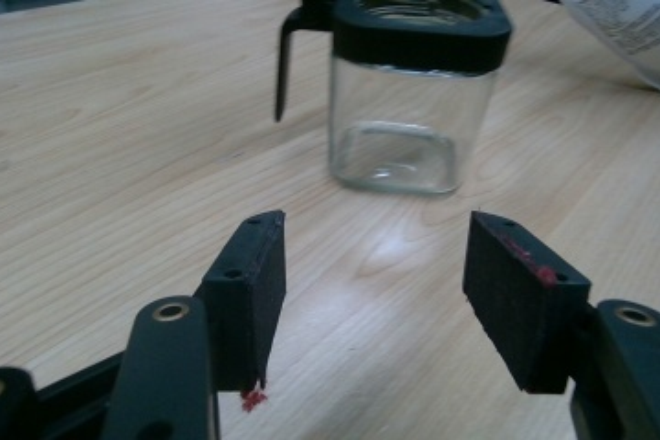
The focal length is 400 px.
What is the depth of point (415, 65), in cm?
15.7
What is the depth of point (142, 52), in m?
0.33
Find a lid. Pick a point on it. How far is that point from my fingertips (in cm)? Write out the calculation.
Where the fingertips would meet: at (371, 246), depth ≈ 11.4 cm
Lid: at (446, 35), depth ≈ 14.8 cm
Forward = object depth - fingertip depth = 14.8 - 11.4 = 3.4 cm
Right of the fingertips ≈ 3.1 cm
Down from the fingertips ≈ -7.7 cm
Straight-line distance = sqrt(forward^2 + right^2 + down^2) = sqrt(3.4^2 + 3.1^2 + (-7.7)^2) = 9.0 cm
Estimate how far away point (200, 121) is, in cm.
25.2
